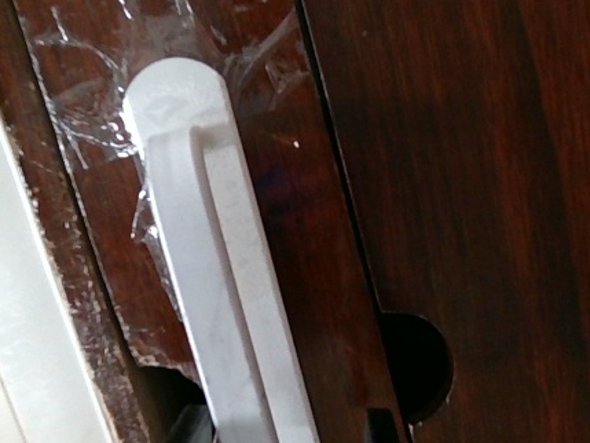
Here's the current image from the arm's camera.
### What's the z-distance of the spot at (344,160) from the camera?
Estimated at 165 mm.

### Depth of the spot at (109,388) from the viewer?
Roughly 175 mm.

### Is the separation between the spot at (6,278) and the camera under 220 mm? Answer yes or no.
Yes.

